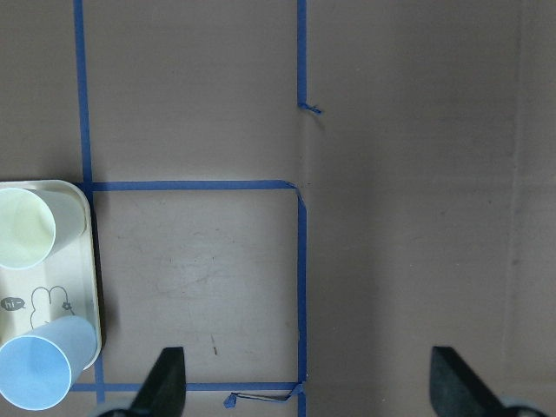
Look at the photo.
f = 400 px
Q1. How far apart sideways are the gripper tips and the cup at column 43, row 360, and in what direction?
1. right by 279 mm
2. left by 279 mm
A1. 2

Q2. Robot self-check: advance 500 mm in gripper direction; still short of the cup at column 43, row 360?
1. No
2. Yes
A2. 1

Q3. Seen from my wrist camera, is the cup at column 43, row 360 above or below my line, and how far?
1. down by 143 mm
2. up by 143 mm
A3. 1

